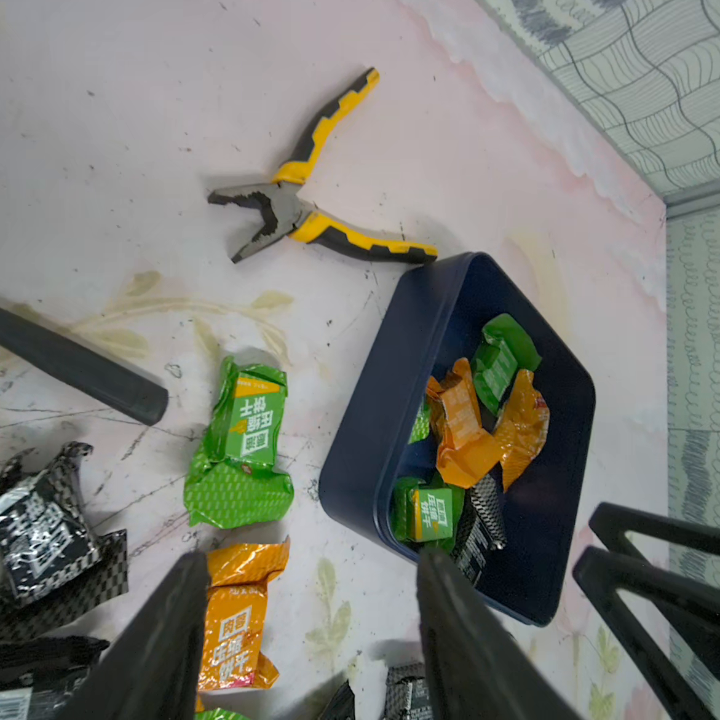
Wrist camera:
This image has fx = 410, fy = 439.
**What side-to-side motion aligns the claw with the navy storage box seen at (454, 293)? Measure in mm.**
From here, 86 millimeters right.

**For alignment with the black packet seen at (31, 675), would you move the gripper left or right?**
I'm going with left.

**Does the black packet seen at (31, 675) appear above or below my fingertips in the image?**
The black packet seen at (31, 675) appears below the fingertips in the image.

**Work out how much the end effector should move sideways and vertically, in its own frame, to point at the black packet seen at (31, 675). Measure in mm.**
Go 111 millimeters left and 96 millimeters down.

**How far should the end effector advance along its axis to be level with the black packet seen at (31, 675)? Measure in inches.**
Around 1.1 inches forward.

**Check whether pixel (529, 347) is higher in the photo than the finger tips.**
Yes.

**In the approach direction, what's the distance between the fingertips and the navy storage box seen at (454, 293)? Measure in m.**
About 0.176 meters along the axis.

